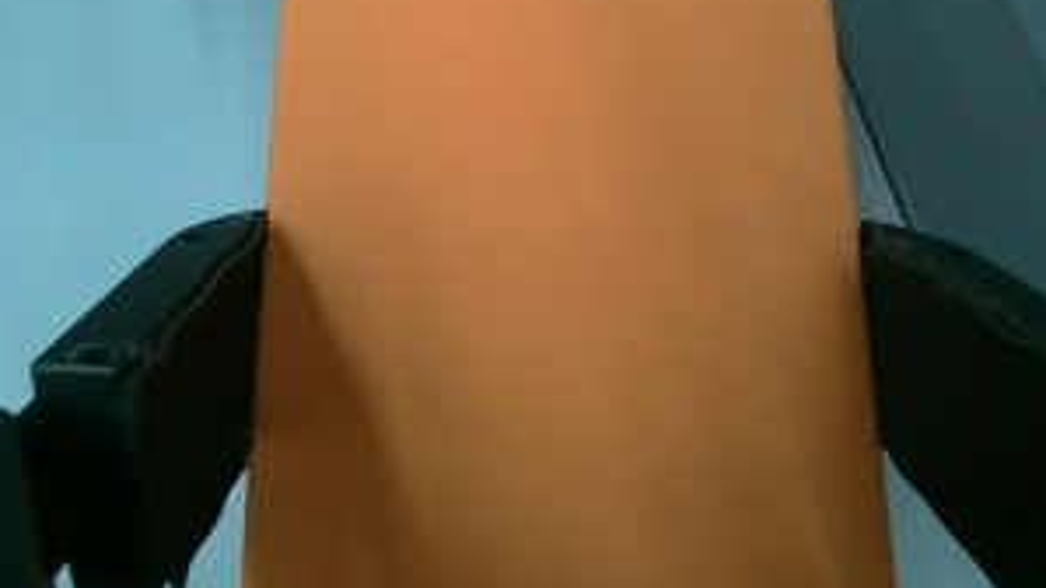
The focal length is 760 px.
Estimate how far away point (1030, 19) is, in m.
0.169
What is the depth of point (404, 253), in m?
0.082
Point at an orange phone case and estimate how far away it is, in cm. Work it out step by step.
Pixel: (568, 439)
Opposite edges: (271, 199), (851, 199)
Size in pixels = 851 - 271 = 580 px
True size: about 6.4 cm
Depth = focal length * true size / size in pixels = 760 * 6.4 / 580 = 8.4 cm
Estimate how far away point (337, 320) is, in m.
0.082
